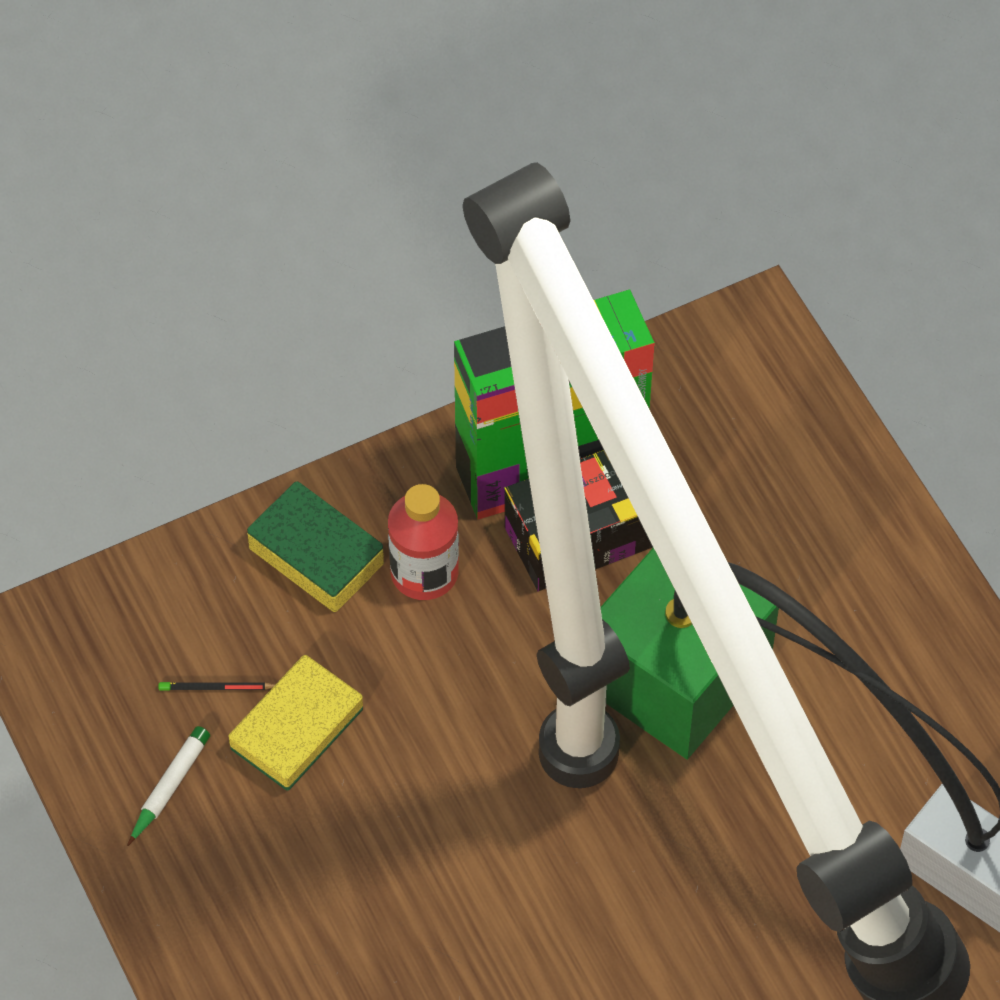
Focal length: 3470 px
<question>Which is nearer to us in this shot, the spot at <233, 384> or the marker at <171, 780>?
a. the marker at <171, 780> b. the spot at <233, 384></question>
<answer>a.</answer>
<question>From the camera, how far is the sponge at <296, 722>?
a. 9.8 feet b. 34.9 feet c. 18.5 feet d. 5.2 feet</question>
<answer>a.</answer>
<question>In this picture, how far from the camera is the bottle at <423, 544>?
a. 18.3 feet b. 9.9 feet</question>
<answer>b.</answer>
